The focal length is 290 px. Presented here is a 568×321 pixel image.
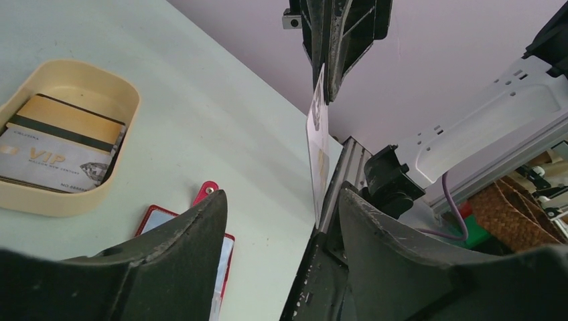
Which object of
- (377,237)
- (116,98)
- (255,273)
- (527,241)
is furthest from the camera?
(527,241)

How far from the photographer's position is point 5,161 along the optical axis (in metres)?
0.24

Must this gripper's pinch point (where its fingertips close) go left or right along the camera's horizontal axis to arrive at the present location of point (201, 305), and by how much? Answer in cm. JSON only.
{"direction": "left", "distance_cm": 2.8}

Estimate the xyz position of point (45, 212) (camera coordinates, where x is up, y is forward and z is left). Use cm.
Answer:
(-4.5, 24.7, 20.9)

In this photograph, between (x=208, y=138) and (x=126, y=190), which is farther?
(x=208, y=138)

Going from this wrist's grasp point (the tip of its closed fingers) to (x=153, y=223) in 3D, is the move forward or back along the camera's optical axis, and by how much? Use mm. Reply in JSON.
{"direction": "forward", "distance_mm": 152}

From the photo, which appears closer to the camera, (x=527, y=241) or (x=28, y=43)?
(x=28, y=43)

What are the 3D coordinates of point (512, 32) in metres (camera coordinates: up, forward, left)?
(0.254, 0.561, -0.446)

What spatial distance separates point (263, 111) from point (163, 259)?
0.54 metres

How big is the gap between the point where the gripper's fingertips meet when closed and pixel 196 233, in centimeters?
6.1

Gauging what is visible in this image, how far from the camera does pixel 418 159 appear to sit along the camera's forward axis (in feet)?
1.27

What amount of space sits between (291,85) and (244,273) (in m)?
0.53

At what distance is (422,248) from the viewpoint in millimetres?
73

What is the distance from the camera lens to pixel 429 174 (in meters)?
0.39

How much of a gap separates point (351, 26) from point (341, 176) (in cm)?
45.1

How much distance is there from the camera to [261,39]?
71.5 centimetres

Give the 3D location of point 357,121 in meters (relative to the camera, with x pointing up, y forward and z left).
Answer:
(0.104, 0.744, -0.186)

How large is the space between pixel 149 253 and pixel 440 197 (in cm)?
82.0

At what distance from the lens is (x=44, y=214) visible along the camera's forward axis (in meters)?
0.25

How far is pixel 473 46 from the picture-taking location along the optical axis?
0.59 metres

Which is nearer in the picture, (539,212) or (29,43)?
(29,43)

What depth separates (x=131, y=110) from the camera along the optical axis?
0.36 metres

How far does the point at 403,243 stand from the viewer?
7.9 cm

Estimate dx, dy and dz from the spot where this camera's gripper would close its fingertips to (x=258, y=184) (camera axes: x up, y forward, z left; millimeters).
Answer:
(-18, 294, 40)

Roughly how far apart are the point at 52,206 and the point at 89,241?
44 mm

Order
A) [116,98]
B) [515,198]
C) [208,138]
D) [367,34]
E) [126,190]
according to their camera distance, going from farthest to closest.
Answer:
[515,198]
[208,138]
[116,98]
[126,190]
[367,34]

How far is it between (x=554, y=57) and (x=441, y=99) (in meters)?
0.34
